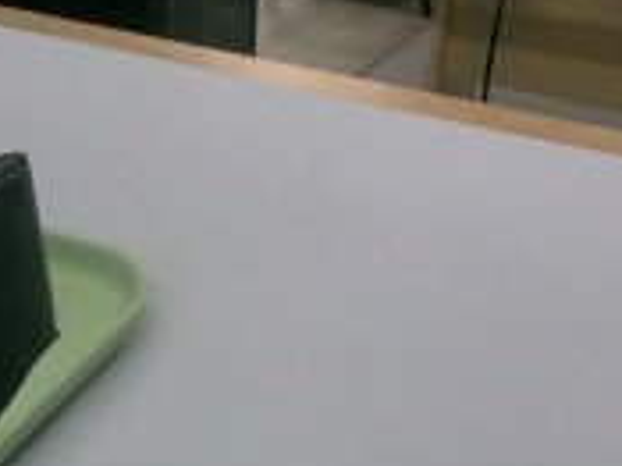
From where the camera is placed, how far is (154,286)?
11.62 inches

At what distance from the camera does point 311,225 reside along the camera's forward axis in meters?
0.34

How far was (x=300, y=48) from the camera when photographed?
2482mm

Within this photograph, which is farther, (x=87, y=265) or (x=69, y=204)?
(x=69, y=204)

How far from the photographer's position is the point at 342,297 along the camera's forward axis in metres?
0.29

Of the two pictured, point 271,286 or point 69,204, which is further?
point 69,204

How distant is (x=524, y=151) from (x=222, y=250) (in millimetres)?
196

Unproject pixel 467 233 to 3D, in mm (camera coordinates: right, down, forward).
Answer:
(70, 0, 338)

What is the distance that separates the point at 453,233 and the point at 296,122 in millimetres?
140

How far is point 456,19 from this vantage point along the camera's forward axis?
1495 mm

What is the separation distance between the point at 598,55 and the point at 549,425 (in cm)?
134.0

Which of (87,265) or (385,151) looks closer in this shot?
(87,265)

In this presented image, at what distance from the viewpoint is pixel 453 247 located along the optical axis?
0.33m

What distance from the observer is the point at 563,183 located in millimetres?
391

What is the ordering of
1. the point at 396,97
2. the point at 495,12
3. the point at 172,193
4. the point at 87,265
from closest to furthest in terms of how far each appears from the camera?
the point at 87,265, the point at 172,193, the point at 396,97, the point at 495,12

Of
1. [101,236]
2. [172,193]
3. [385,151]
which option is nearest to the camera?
[101,236]

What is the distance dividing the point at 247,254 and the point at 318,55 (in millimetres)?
2179

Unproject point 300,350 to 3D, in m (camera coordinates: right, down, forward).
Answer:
(-0.003, 0.039, 0.264)

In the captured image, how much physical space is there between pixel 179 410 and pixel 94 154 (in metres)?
0.19

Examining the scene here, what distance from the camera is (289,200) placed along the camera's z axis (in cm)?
35.7

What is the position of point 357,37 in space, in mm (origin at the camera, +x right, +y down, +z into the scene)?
(164, -673, 2633)

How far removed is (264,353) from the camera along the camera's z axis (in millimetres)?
263

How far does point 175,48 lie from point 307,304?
385 millimetres
